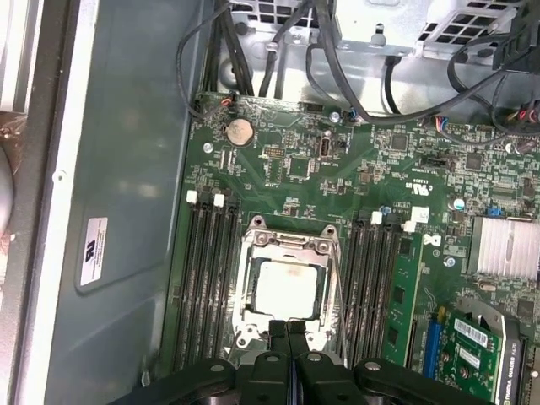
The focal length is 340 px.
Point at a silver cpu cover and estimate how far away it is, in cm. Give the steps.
Pixel: (288, 278)
Endpoints: (237, 281), (336, 286)
Apparent size = √((336 − 237)² + (286 − 281)²) = 99 px
Actual size ≈ 7.5 cm
Distance from the camera = focal length × actual size ÷ apparent size = 340 × 7.5 ÷ 99 = 25.8 cm
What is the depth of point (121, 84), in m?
0.157
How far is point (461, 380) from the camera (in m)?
0.211
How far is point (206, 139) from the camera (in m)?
0.262
